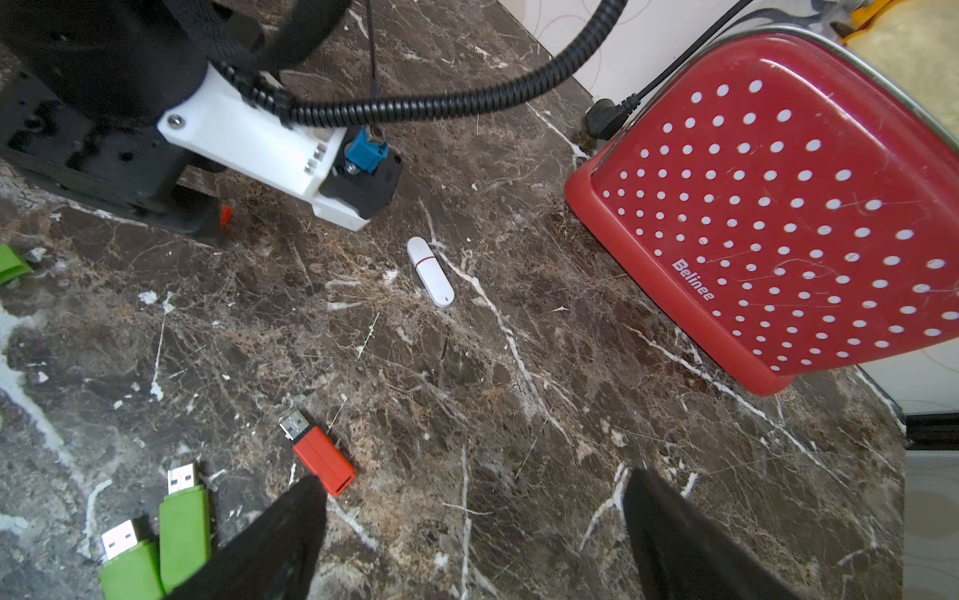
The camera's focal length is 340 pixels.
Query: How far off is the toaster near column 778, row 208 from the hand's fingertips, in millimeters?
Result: 266
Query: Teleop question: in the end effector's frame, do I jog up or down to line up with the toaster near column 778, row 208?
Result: up
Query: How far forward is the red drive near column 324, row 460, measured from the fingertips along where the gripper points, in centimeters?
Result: 7.7
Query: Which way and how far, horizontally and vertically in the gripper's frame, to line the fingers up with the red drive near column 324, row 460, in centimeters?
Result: 9.4 left, then 8.4 down
